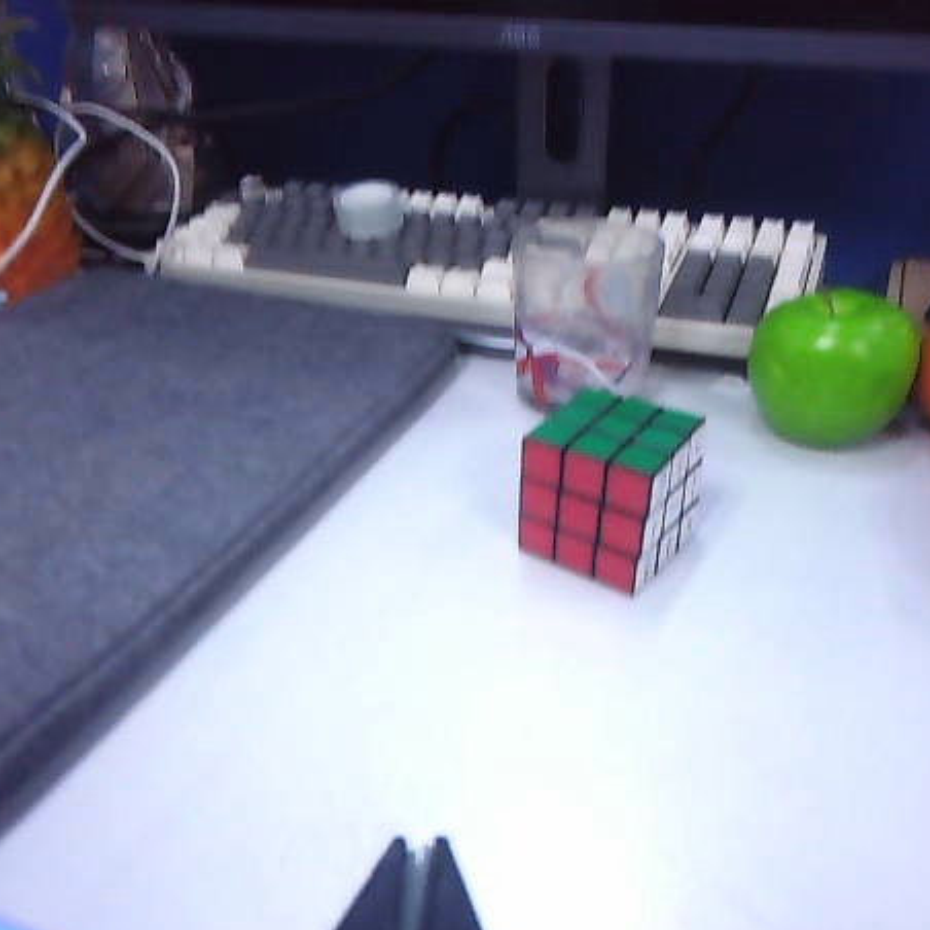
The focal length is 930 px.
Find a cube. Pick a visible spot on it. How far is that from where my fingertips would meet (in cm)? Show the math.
Where the fingertips would meet: at (418, 855), depth ≈ 9.6 cm
Cube: at (610, 463), depth ≈ 34.9 cm
Ahead = object depth − fingertip depth = 34.9 − 9.6 = 25.3 cm
Right of the fingertips ≈ 4.8 cm
Down from the fingertips ≈ -4.7 cm
Straight-line distance = √(ahead² + right² + down²) = √(25.3² + 4.8² + (-4.7)²) = 26.2 cm
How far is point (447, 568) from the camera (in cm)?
38.5
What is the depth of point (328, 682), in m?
0.33
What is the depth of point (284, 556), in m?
0.39
